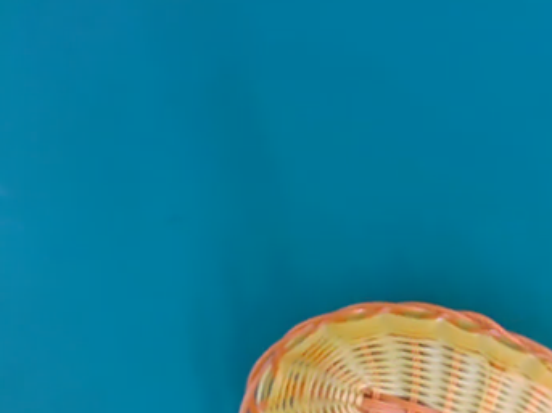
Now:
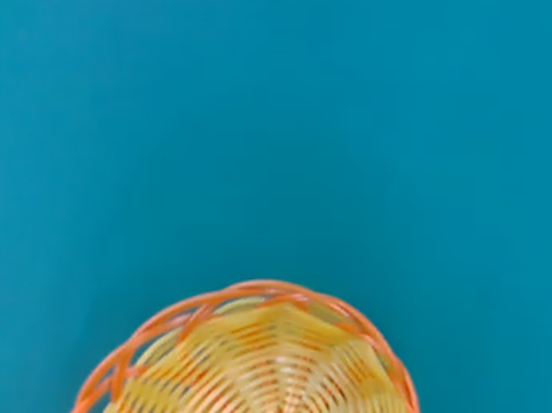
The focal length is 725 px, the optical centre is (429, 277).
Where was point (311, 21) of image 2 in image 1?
[183, 25]
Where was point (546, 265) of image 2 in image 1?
[430, 147]
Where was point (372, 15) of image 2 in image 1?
[226, 1]
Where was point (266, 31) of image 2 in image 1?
[155, 46]
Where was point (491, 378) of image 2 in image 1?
[420, 245]
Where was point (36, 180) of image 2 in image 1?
[50, 220]
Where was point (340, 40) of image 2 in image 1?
[210, 31]
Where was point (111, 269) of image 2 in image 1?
[127, 263]
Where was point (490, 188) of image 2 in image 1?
[366, 103]
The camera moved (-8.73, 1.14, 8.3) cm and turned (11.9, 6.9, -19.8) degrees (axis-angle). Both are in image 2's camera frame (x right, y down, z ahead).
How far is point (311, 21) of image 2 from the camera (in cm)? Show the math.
In image 1: (183, 25)
Lens distortion: small
With the camera's turn undone = (183, 25) rotated by (-11.9, -6.9, 19.8) degrees = (176, 95)
Parallax in x = 176 − 311 = -135 px
Pixels from centre = 176 − 429 = -253 px
Depth = (focal length × move right − pixels from centre × move ahead) ÷ parallax = (725 × (-8.73) − (-253) × 8.3) ÷ (-135) = (-6329.25 − (-2099.9)) ÷ (-135) = -4229.35 ÷ (-135) = 31.3 cm
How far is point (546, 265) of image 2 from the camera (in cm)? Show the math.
In image 1: (430, 147)
Lens distortion: small
With the camera's turn undone = (430, 147) rotated by (-11.9, -6.9, 19.8) degrees = (362, 289)
Parallax in x = 362 − 546 = -184 px
Pixels from centre = 362 − 429 = -67 px
Depth = (focal length × move right − pixels from centre × move ahead) ÷ parallax = (725 × (-8.73) − (-67) × 8.3) ÷ (-184) = (-6329.25 − (-556.1)) ÷ (-184) = -5773.15 ÷ (-184) = 31.4 cm
